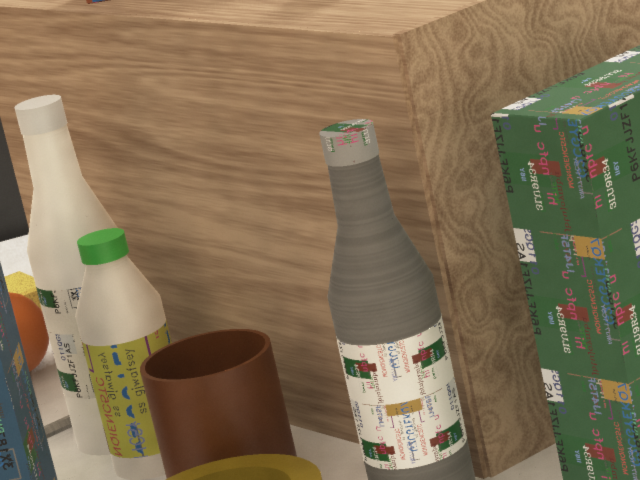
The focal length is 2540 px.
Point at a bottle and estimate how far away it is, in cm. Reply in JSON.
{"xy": [389, 324], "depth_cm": 138.7}
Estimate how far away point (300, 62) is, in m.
1.476
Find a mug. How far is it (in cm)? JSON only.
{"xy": [216, 401], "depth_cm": 147.2}
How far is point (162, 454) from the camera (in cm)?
150.8
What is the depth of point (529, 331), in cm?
148.3
